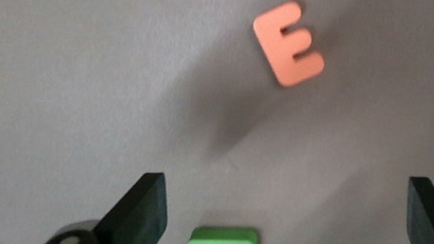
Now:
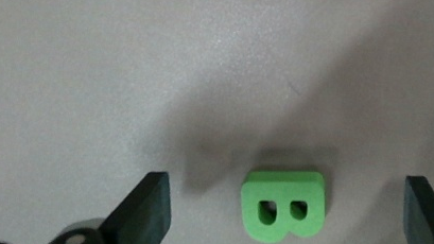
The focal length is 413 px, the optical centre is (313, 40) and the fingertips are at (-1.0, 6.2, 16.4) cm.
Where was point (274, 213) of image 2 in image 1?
out of view
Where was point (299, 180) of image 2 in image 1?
[236, 239]
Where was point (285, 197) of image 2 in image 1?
out of view
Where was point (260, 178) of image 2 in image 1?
[203, 237]
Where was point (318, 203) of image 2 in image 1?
out of view
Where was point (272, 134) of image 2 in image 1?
[214, 200]
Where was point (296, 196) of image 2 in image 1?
out of view
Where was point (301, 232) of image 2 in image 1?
out of view
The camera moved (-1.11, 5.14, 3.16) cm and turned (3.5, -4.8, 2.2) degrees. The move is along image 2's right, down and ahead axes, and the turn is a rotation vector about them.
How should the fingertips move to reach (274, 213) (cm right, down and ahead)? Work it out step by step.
Same point in image 1: out of view, so can't triangulate
Depth ~ 15.9 cm
Right of the camera = (x - centre x) * depth / focal length = (274 - 313) * 15.9 / 413 = -1.5 cm
Down from the camera = (y - centre y) * depth / focal length = (213 - 40) * 15.9 / 413 = 6.7 cm
Offset = (right, down, depth) - fingertips = (-1.5, 6.7, 15.9) - (-1.0, 6.2, 16.4) = (-0.5, 0.5, -0.5) cm
Is that point where the fingertips would close? yes
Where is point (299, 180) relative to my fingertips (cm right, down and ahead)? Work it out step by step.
Same point in image 1: (236, 239)
Lens distortion: small
Without the rotation = (236, 239) rotated by (-3.5, 4.8, -2.2) degrees = (278, 271)
Parallax in y = 271 - 180 = 91 px
Pixels from centre = 271 - 40 = 231 px
Depth = (focal length * move down - pixels from centre * move ahead) / parallax = (413 * 5.14 - 231 * 3.16) / 91 = (2122.82 - 729.96) / 91 = 1392.86 / 91 = 15.3 cm
Right of the camera = (x - centre x) * depth / focal length = (299 - 313) * 15.3 / 413 = -0.5 cm
Down from the camera = (y - centre y) * depth / focal length = (180 - 40) * 15.3 / 413 = 5.2 cm
Offset = (right, down, depth) - fingertips = (-0.5, 5.2, 15.3) - (-1.0, 6.2, 16.4) = (0.5, -1.0, -1.1) cm
Is that point where the fingertips would close? maybe
